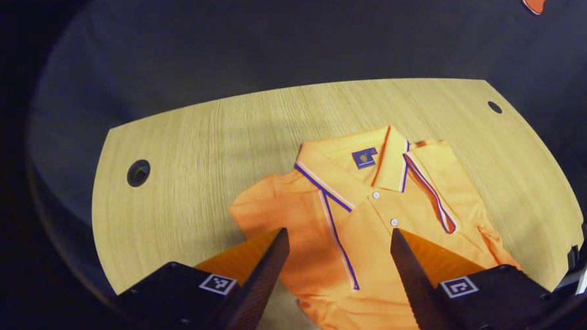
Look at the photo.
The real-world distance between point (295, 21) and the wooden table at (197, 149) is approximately 28 cm.
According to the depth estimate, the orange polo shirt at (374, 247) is 23 cm from the camera.
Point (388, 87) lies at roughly 39 cm from the camera.
